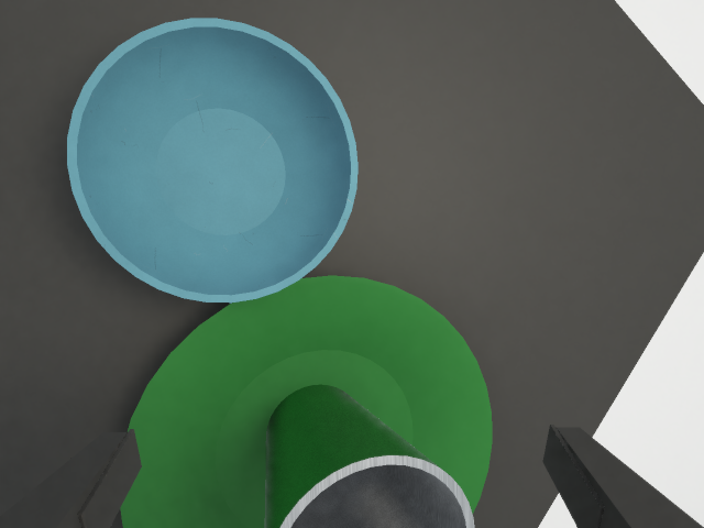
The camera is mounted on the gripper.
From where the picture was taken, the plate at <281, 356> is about 21.8 centimetres away.
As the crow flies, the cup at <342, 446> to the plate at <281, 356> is 7.6 centimetres.
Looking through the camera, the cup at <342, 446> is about 15.0 centimetres away.
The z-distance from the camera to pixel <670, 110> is 27.6 centimetres.
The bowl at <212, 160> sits 20.1 centimetres from the camera.
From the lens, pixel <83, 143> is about 16.1 centimetres away.
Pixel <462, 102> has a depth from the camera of 23.7 centimetres.
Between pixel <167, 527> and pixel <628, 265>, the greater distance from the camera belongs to pixel <628, 265>.
